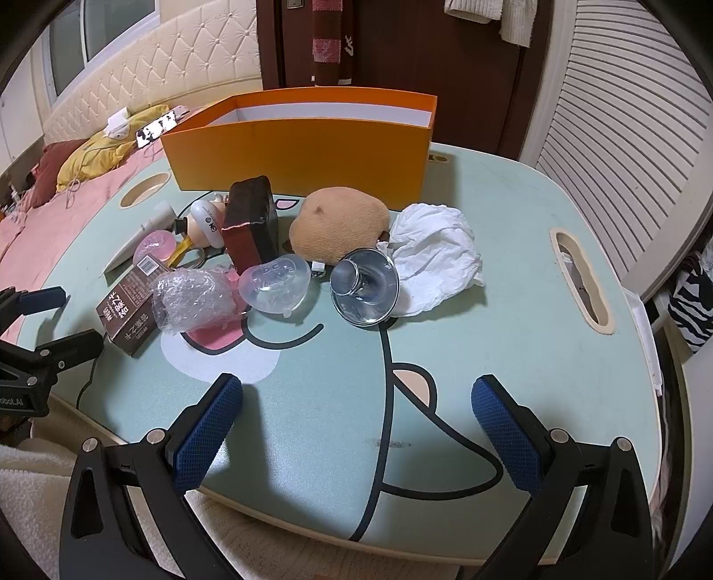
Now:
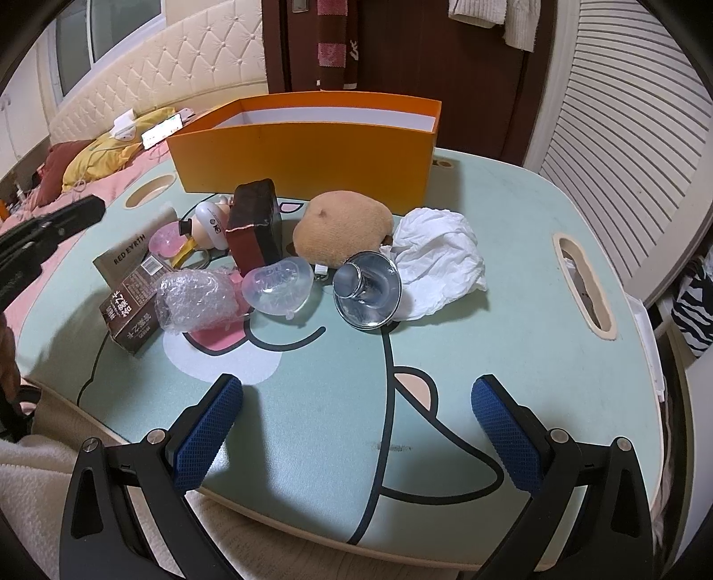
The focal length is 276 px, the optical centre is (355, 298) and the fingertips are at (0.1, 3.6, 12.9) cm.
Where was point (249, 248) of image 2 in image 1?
[246, 246]
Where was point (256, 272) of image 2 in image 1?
[253, 271]
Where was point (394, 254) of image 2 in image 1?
[391, 250]
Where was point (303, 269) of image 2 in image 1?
[300, 266]
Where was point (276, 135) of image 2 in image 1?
[270, 132]
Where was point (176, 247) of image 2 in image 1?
[172, 246]
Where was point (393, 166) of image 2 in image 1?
[387, 162]
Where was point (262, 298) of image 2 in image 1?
[259, 296]
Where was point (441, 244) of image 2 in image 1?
[438, 239]
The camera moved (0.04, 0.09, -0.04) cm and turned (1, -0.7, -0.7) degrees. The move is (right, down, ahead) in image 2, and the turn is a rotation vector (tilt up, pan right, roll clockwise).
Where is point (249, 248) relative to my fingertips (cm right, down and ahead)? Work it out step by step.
In image 1: (246, 246)
Lens distortion: small
With the camera's turn undone = (246, 246) rotated by (-1, 0.7, 0.7) degrees = (251, 250)
Disparity in x = 251 - 249 = 2 px, too small to triangulate
Depth by eye ≈ 13.6 cm
Right of the camera ≈ -5.6 cm
Down from the camera ≈ -2.6 cm
From the fingertips = (right, down, depth) - fingertips = (-5.6, -2.6, 13.6) - (0.1, 3.6, 12.9) = (-5.7, -6.2, 0.7) cm
Between the fingers? no
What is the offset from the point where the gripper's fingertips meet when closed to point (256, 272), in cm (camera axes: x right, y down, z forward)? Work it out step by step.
In image 1: (253, 271)
Lens distortion: small
With the camera's turn undone = (253, 271) rotated by (-1, 0.7, 0.7) degrees = (257, 275)
Disparity in y = 275 - 272 = 3 px, too small to triangulate
Depth by eye ≈ 13.8 cm
Right of the camera ≈ -5.2 cm
Down from the camera ≈ -1.4 cm
From the fingertips = (right, down, depth) - fingertips = (-5.2, -1.4, 13.8) - (0.1, 3.6, 12.9) = (-5.3, -5.0, 0.9) cm
Between the fingers? no
